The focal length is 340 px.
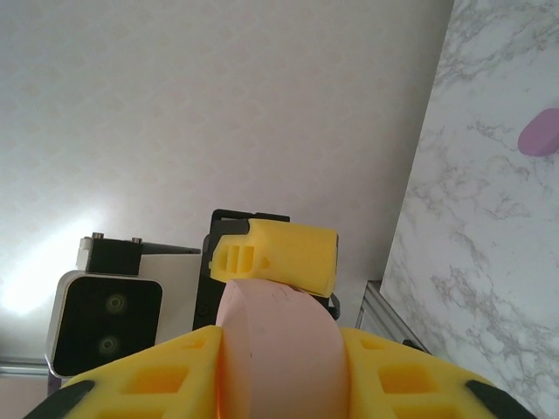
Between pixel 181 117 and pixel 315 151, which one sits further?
pixel 315 151

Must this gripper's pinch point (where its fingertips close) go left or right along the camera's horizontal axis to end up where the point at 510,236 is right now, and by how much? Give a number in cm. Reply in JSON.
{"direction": "right", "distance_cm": 30.0}

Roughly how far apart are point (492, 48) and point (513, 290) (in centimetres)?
36.5

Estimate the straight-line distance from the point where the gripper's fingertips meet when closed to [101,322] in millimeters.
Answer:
93

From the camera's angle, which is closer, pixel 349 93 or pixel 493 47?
pixel 493 47

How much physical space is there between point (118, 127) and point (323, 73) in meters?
0.423

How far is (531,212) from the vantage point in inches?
16.44

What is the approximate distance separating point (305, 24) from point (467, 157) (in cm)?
39.9

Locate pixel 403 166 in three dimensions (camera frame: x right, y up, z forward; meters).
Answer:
(0.277, 0.098, 0.773)

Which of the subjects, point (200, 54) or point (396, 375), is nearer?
point (396, 375)

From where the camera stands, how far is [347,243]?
2.629 ft

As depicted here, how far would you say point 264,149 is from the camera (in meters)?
0.716

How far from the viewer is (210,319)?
17.0 cm

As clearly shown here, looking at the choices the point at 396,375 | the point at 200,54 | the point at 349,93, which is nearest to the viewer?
the point at 396,375

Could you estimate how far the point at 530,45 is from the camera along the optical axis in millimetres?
452

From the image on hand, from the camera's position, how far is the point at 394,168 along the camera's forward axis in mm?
771

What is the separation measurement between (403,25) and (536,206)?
1.569 feet

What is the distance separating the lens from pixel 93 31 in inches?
24.34

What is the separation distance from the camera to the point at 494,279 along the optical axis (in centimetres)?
46.0

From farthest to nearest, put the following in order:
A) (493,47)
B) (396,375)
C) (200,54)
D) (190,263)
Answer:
(200,54) > (493,47) > (190,263) > (396,375)

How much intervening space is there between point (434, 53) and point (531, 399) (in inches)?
25.41

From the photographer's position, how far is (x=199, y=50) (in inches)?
25.71

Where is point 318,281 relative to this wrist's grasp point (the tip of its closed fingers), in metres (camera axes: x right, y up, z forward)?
(0.011, 0.012, 0.017)

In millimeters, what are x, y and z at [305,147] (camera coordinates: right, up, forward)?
(52, 133, 728)

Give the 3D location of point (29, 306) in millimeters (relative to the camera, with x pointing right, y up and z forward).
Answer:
(-544, -211, 730)

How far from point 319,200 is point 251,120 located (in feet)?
0.744

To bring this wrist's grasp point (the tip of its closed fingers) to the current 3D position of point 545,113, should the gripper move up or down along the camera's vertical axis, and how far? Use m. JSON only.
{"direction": "up", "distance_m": 0.147}
